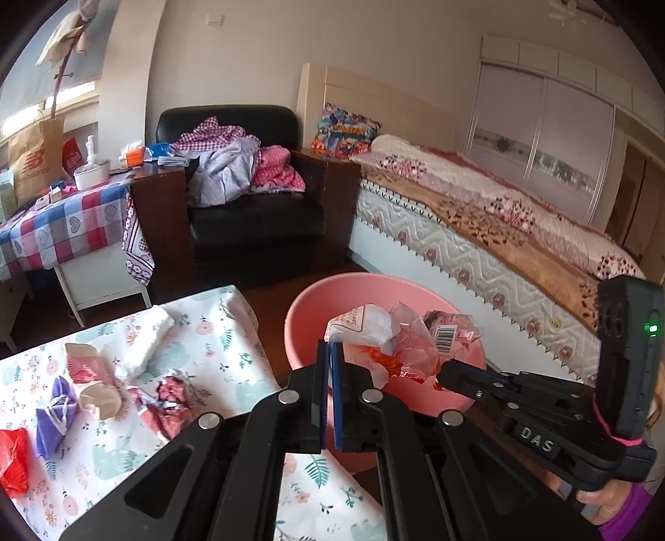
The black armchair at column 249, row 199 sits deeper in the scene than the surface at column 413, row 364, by 82 cm.
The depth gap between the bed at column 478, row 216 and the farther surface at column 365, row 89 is 57 cm.
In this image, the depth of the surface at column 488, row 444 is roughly 5 cm.
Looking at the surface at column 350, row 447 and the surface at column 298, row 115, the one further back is the surface at column 298, row 115.
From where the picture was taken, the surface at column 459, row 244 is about 81 cm away.
